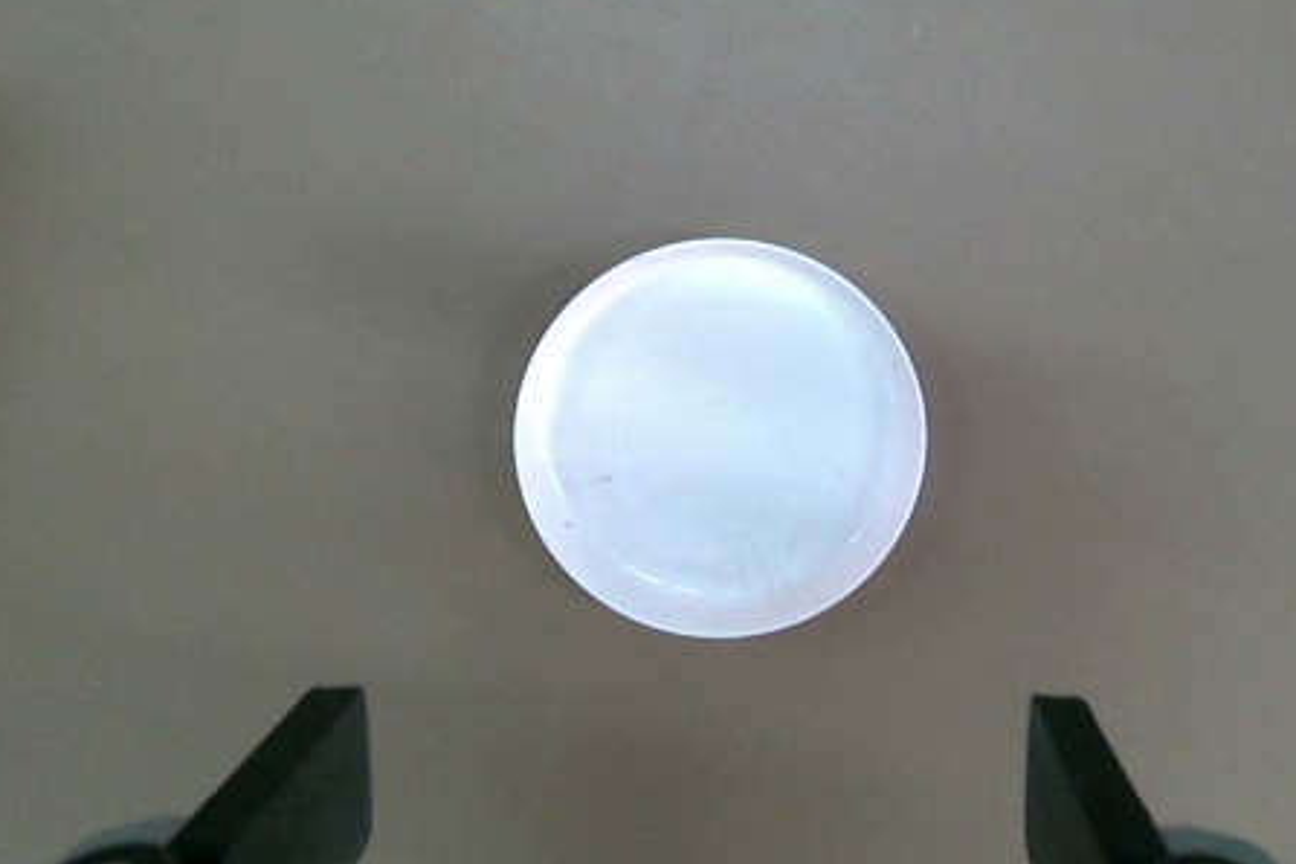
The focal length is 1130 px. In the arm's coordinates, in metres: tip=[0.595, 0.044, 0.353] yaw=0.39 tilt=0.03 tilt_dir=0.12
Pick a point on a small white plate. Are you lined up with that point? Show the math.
Small white plate: pixel (720, 404)
Going straight down, the gripper lands at: (724, 350)
Gap right in the picture ~ -0.003 m
Gap up in the picture ~ -0.026 m
Picture right, in the arm's axes = (cos(yaw), sin(yaw)) = (cos(0.39), sin(0.39)) = (0.925, 0.380)
Picture up, in the arm's axes = (-sin(yaw), cos(yaw)) = (-0.380, 0.925)
Move = gap right * picture right + gap up * picture up = -0.003 * (0.925, 0.380) + (-0.026) * (-0.380, 0.925) = (0.007, -0.025) m
Target = tip + move = (0.595, 0.044) + (0.007, -0.025) = (0.602, 0.019) m
Distance to move = sqrt(0.007**2 + (-0.025)**2) = 0.026 m
Lined up (within 0.02 m)? 0.026 >= 0.02, so no
